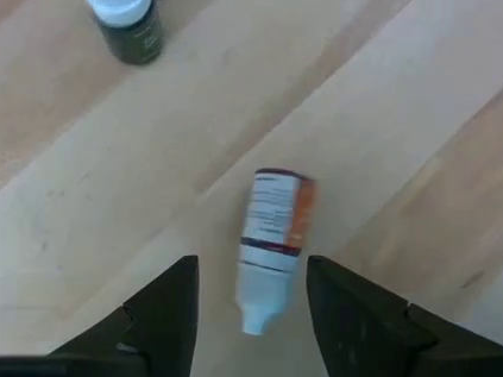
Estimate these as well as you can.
**Question:** What is the two-direction offset between the gripper axis and the small bottle seen at (277,220)? A rough figure will do. Write numbers in words.
**Answer:** right: five millimetres, up: fourteen millimetres

**Question:** In gripper-forward terms, how far away is the small bottle seen at (277,220) from the tips? A rough figure will do. Write numbers in words.
**Answer:** seven millimetres

